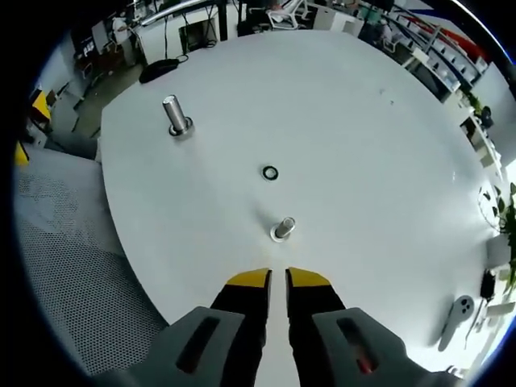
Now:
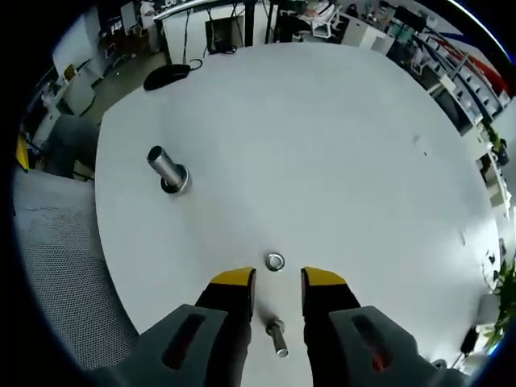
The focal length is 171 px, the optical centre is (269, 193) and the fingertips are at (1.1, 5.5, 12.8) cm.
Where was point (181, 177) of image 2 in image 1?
[186, 124]
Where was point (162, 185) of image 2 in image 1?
[169, 131]
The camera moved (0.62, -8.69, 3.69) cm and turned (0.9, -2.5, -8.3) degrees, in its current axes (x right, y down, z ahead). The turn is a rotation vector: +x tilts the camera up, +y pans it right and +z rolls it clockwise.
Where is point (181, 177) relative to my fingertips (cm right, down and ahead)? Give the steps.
Match in image 1: (186, 124)
Lens distortion: too large to triangulate
Depth ≈ 16.6 cm
Right of the camera ≈ -9.4 cm
Down from the camera ≈ -1.7 cm
From the fingertips = (right, down, depth) - fingertips = (-9.4, -1.7, 16.6) - (1.1, 5.5, 12.8) = (-10.5, -7.2, 3.8) cm
Between the fingers? no
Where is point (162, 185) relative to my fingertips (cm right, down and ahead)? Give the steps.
Match in image 1: (169, 131)
Lens distortion: too large to triangulate
Depth ≈ 16.3 cm
Right of the camera ≈ -11.9 cm
Down from the camera ≈ -1.0 cm
From the fingertips = (right, down, depth) - fingertips = (-11.9, -1.0, 16.3) - (1.1, 5.5, 12.8) = (-13.0, -6.5, 3.5) cm
Between the fingers? no
